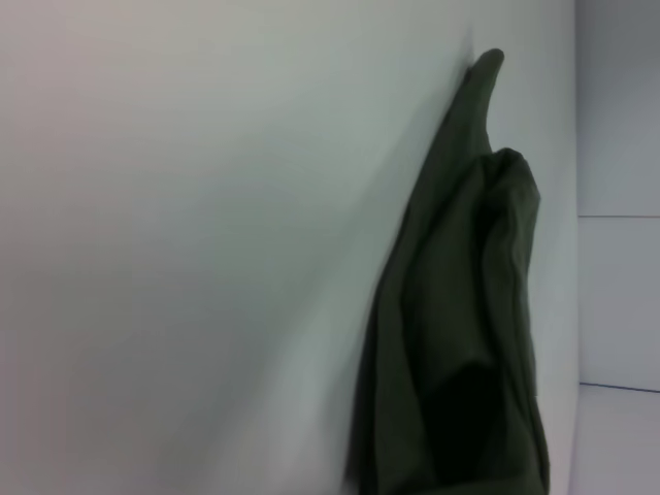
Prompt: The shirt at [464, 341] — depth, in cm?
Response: About 19.7 centimeters.

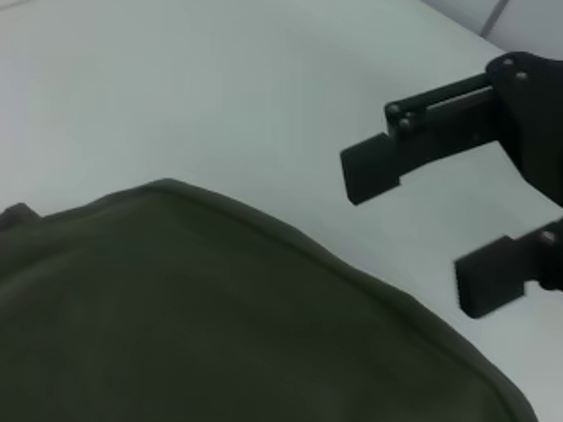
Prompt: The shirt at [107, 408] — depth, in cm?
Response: About 36.9 centimeters.

